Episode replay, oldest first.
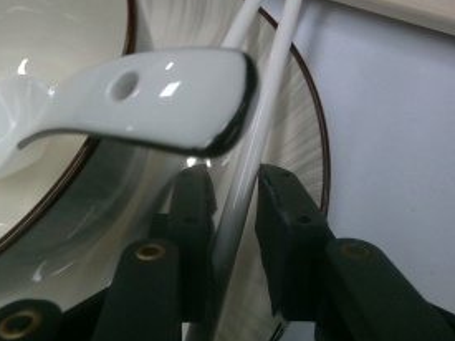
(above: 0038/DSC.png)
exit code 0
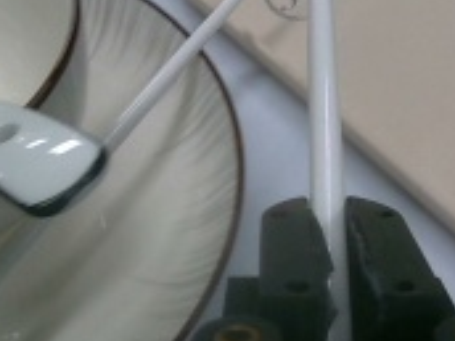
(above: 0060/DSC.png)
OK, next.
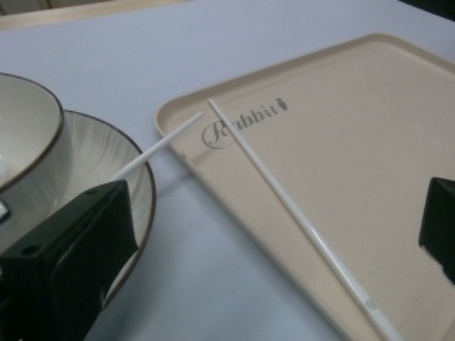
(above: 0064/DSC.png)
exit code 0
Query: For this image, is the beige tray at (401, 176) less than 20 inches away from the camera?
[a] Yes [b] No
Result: [a] Yes
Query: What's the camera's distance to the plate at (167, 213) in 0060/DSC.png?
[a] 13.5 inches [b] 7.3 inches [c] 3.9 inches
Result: [b] 7.3 inches
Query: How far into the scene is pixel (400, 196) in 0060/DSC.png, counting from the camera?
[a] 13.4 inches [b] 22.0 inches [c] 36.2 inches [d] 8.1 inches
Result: [d] 8.1 inches
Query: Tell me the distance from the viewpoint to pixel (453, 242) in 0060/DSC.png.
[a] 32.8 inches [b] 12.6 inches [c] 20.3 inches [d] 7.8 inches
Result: [d] 7.8 inches
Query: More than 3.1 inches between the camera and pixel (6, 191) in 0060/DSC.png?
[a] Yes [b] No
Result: [a] Yes
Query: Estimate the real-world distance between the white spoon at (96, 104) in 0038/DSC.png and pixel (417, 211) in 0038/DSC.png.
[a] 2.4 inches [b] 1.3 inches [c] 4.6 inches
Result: [c] 4.6 inches
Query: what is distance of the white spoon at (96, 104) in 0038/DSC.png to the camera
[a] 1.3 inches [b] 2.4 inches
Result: [b] 2.4 inches
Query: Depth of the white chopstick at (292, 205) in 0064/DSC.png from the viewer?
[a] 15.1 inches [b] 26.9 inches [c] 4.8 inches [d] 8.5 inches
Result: [d] 8.5 inches
